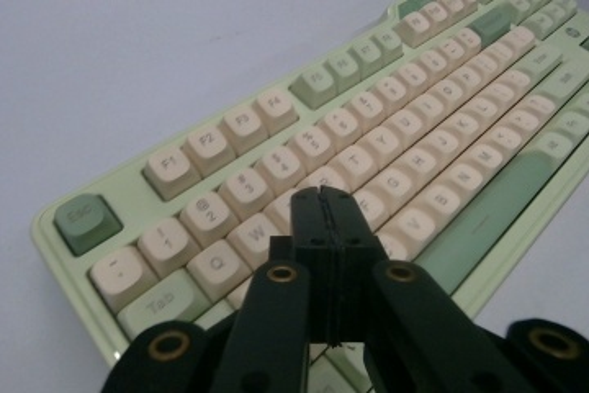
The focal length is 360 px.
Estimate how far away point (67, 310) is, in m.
0.15
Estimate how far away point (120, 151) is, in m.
0.20
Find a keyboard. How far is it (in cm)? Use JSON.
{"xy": [454, 118], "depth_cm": 18.2}
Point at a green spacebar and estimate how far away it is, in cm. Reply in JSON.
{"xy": [458, 249], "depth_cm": 14.3}
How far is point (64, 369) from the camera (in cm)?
13.7
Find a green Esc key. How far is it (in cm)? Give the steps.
Pixel: (87, 223)
Edge pixels: (72, 200), (99, 243)
Span in the image = √((99 − 72)² + (243 − 200)²) = 51 px
Physical span ≈ 1.9 cm
Depth = focal length × physical span ÷ span in the image = 360 × 1.9 ÷ 51 = 13.4 cm
